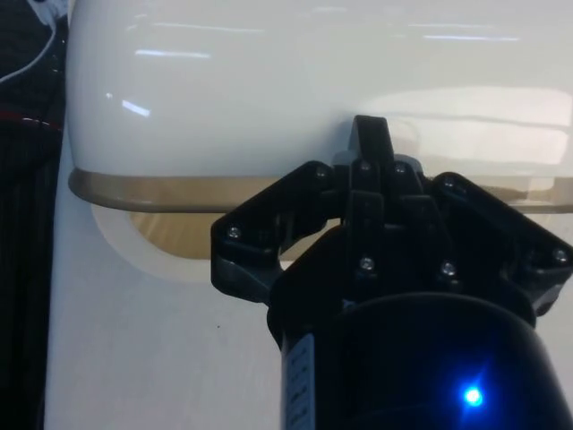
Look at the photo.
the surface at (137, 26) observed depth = 26.5 cm
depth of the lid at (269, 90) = 26.7 cm
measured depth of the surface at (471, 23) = 26.9 cm
